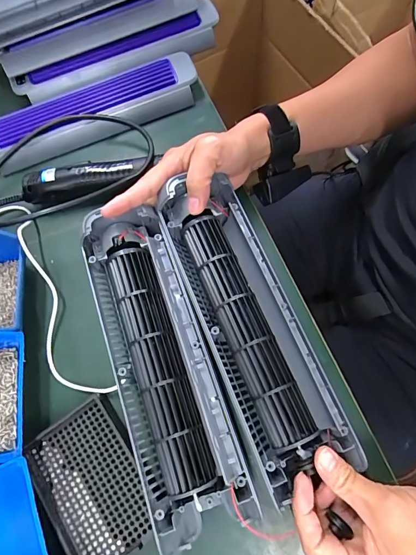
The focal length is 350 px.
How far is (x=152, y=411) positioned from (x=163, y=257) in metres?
0.145

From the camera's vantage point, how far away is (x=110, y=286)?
14.52 inches

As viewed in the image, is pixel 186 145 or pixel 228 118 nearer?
pixel 186 145

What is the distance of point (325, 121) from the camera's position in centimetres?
39.9

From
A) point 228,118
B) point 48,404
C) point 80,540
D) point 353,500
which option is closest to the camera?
point 353,500

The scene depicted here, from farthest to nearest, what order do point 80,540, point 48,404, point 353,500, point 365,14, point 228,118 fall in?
point 228,118
point 365,14
point 48,404
point 80,540
point 353,500

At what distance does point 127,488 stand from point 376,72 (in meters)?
0.506

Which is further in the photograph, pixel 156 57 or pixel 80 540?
pixel 156 57

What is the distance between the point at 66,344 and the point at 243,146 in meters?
0.283

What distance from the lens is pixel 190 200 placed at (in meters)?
0.346

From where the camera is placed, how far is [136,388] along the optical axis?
0.331 metres

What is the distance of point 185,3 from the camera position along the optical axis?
19.25 inches

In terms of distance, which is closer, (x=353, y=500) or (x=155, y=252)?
(x=353, y=500)

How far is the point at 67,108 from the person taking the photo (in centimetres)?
48.7

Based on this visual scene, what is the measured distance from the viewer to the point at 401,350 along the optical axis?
18.63 inches

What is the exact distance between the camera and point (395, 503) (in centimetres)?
25.1

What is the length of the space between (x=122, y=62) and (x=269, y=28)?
91.5 centimetres

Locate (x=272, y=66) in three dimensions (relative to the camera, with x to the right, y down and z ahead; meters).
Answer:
(0.247, -0.807, 1.355)

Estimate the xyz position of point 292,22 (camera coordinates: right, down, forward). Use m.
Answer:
(0.293, -0.879, 1.225)

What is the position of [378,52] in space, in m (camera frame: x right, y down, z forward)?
(0.199, -0.262, 0.411)

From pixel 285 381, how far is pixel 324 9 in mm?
1020

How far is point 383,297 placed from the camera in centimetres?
46.0

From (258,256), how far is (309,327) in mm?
101
